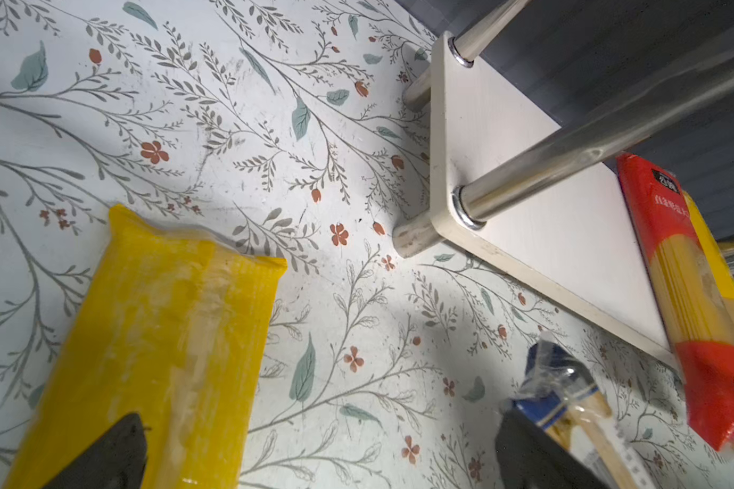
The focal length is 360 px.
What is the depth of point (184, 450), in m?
0.14
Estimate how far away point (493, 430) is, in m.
0.26
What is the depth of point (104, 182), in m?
0.19
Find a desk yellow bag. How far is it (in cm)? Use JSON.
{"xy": [163, 350], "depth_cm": 14.8}
